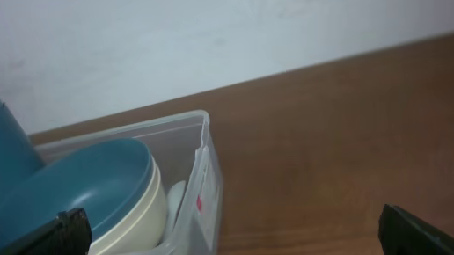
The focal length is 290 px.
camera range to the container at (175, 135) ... 33.9 centimetres
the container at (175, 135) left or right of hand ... left
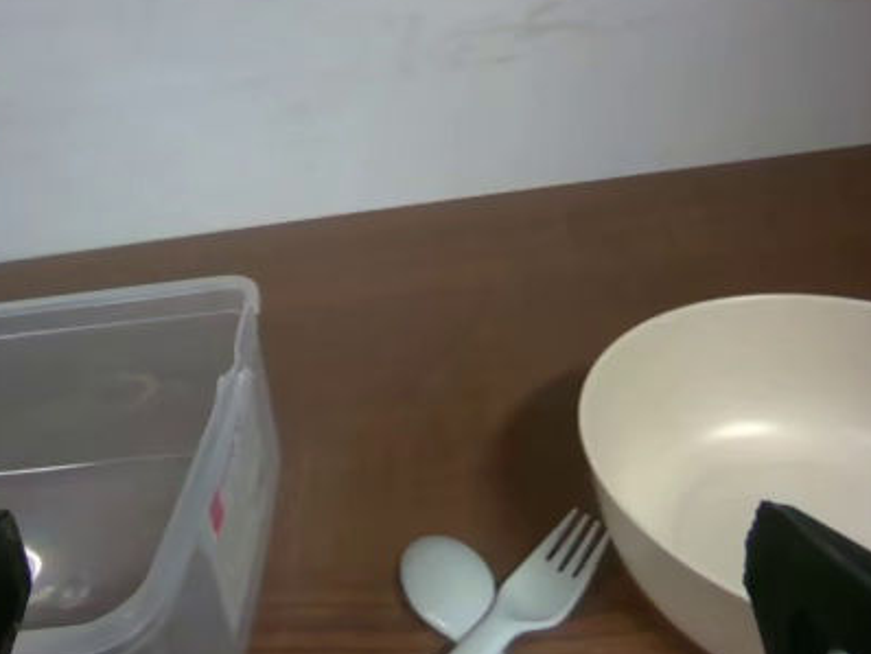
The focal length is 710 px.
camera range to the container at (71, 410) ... 36.8 centimetres
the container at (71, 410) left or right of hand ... left
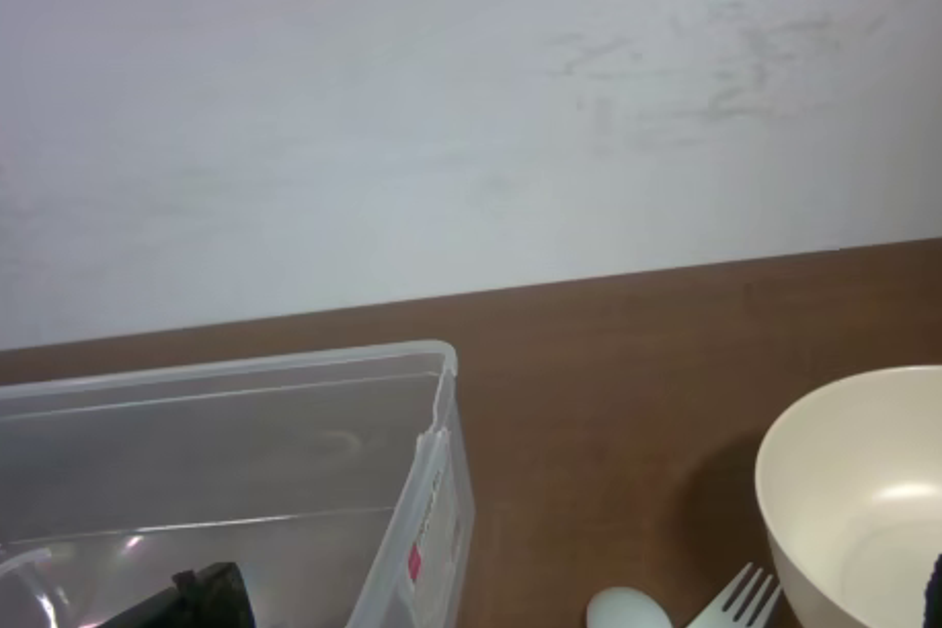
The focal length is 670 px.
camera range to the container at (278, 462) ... 36.4 centimetres
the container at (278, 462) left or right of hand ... left
